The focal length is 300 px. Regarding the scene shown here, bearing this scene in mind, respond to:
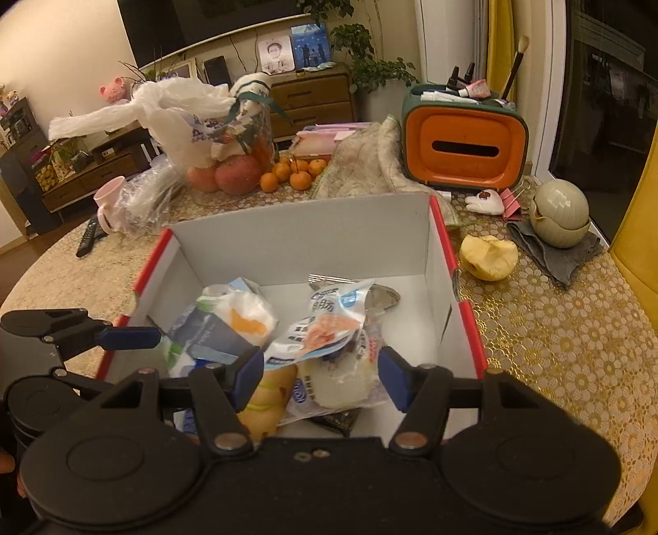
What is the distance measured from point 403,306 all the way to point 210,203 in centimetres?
40.6

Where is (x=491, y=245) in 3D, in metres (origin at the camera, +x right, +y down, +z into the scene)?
(0.179, -0.038, 0.290)

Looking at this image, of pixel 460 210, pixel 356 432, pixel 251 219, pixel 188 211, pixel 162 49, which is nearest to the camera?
pixel 356 432

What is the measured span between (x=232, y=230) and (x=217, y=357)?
0.443ft

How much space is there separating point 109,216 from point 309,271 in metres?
0.46

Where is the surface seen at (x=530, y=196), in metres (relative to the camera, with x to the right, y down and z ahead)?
(0.336, -0.137, 0.401)

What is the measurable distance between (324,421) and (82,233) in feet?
2.52

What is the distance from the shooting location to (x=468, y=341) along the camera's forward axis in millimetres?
172

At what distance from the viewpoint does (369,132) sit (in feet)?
1.58

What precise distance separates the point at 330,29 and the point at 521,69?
1.06 metres

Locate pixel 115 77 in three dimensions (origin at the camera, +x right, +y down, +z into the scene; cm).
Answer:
(-141.8, -138.6, 137.8)

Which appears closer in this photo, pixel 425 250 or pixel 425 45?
pixel 425 250

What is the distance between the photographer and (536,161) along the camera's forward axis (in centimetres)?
116.9

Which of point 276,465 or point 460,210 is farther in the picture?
point 460,210

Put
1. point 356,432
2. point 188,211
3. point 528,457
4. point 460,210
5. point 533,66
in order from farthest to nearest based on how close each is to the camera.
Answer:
point 533,66, point 188,211, point 460,210, point 356,432, point 528,457

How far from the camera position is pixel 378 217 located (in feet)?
0.93

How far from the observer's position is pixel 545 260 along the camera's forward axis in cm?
30.3

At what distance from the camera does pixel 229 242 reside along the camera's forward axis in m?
0.32

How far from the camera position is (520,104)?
3.436 feet

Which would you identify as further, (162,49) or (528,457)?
(162,49)

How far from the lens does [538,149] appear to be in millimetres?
1117

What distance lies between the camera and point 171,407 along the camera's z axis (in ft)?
0.27

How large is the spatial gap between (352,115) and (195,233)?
1.41m
